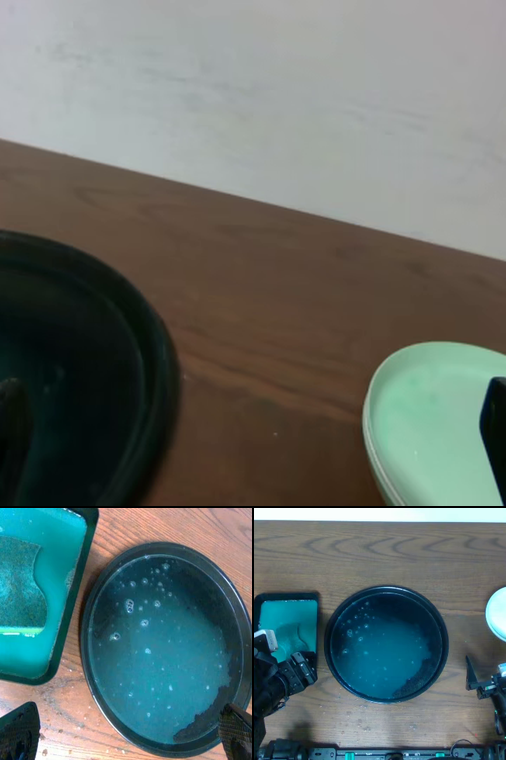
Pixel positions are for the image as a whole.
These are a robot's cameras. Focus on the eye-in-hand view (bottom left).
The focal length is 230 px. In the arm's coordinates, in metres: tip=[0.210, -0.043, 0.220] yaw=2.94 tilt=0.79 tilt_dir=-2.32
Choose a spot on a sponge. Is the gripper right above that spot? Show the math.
Sponge: pixel (12, 585)
Where the gripper would land: (47, 689)
Gap right in the picture ≈ -0.053 m
Gap up in the picture ≈ 0.124 m
Picture right, in the arm's axes = (cos(yaw), sin(yaw)) = (cos(2.94), sin(2.94)) = (-0.980, 0.200)
Picture up, in the arm's axes = (-sin(yaw), cos(yaw)) = (-0.200, -0.980)
Move = gap right * picture right + gap up * picture up = -0.053 * (-0.980, 0.200) + 0.124 * (-0.200, -0.980) = (0.027, -0.132) m
Goal = tip + move = (0.210, -0.043) + (0.027, -0.132) = (0.237, -0.175) m
Length of the move = sqrt(0.027^2 + (-0.132)^2) = 0.135 m
Lined up (within 0.02 m)? 0.135 >= 0.02, so no
